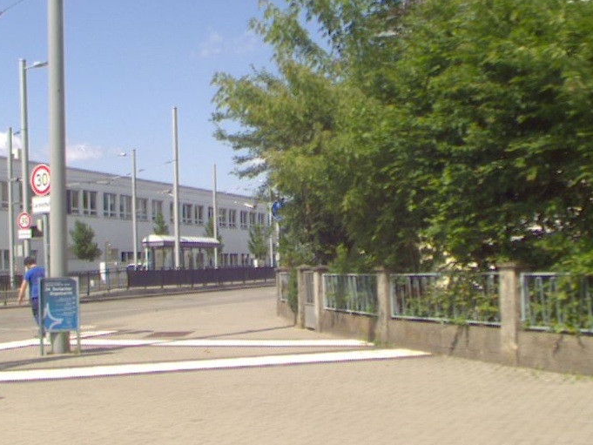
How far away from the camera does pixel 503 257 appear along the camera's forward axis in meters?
11.0

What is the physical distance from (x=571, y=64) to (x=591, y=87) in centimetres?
44

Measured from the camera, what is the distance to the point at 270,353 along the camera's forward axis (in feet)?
42.9

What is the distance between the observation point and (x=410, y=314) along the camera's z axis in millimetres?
13297

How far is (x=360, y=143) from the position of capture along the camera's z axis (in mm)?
13863

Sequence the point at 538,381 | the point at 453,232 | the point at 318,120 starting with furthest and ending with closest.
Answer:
the point at 318,120 > the point at 453,232 > the point at 538,381

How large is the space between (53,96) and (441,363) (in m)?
7.71

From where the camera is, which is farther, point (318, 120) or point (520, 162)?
point (318, 120)

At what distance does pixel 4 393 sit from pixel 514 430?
5.77 meters

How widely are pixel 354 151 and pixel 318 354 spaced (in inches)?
116

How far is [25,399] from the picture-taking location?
354 inches

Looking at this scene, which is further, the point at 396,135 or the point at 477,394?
the point at 396,135

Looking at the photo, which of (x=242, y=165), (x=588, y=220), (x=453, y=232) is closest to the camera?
(x=588, y=220)

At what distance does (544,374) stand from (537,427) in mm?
3266

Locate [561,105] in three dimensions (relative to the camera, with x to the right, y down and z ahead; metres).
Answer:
(2.74, -1.16, 9.29)

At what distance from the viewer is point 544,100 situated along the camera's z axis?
32.7 ft

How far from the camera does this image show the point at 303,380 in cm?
1016

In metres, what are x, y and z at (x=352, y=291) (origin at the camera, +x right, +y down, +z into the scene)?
(0.96, 1.18, 15.26)

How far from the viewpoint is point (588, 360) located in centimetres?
976

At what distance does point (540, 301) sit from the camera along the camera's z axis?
10699 millimetres

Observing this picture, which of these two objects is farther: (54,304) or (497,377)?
(54,304)

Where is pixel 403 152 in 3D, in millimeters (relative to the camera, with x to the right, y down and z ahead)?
(1440, -904, 11988)

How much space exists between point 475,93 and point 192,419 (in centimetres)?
530
